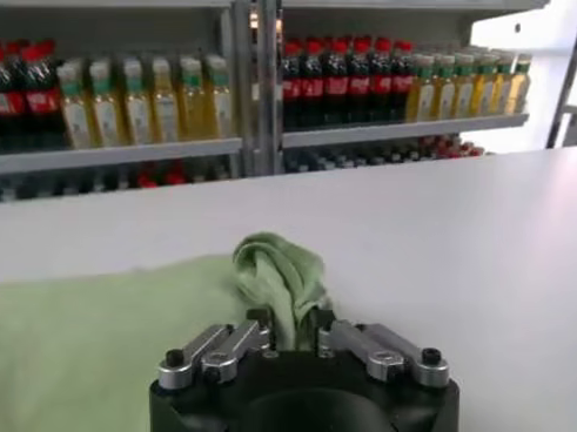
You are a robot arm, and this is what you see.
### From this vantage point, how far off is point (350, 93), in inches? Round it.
Approx. 45 in.

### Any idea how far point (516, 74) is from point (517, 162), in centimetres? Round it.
Approx. 84 cm.

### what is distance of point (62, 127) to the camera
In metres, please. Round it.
Approx. 0.94 m.

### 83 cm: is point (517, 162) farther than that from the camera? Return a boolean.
False

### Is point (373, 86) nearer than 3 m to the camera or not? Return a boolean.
True

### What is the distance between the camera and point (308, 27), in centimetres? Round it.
Approx. 136 cm.

